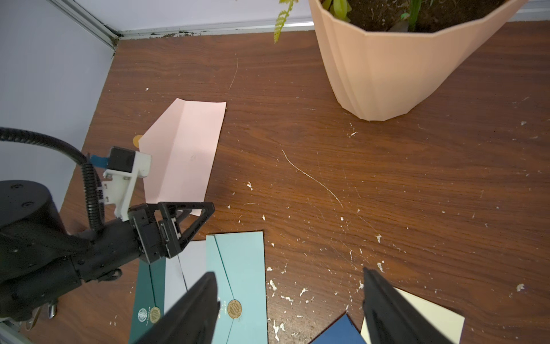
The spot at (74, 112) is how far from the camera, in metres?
It's about 0.538 metres away.

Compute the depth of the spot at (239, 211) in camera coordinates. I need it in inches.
I'd say 14.3 inches.

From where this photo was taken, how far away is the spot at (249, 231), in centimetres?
34.7 centimetres.

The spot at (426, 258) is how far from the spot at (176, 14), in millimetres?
approx 717 millimetres

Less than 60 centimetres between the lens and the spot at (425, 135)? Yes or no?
yes

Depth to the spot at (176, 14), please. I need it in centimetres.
Somewhere near 49.1 centimetres.

